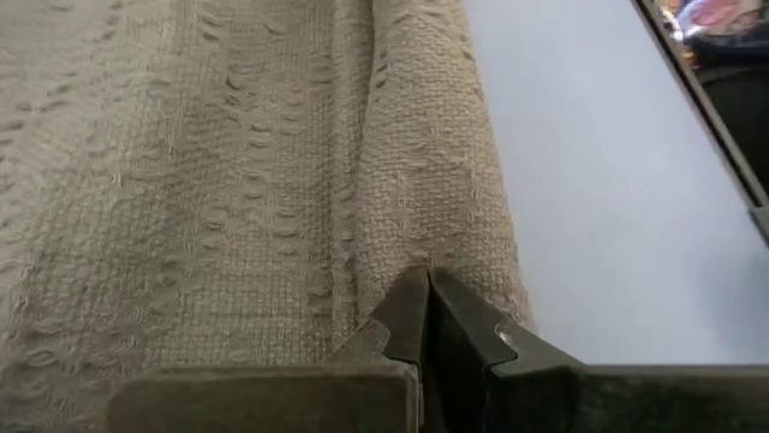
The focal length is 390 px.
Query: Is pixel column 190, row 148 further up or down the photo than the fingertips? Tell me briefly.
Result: Pixel column 190, row 148 is further up in the photo.
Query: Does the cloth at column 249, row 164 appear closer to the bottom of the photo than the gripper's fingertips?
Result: No.
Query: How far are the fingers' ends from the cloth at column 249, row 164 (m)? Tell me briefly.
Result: 0.064 meters, roughly.
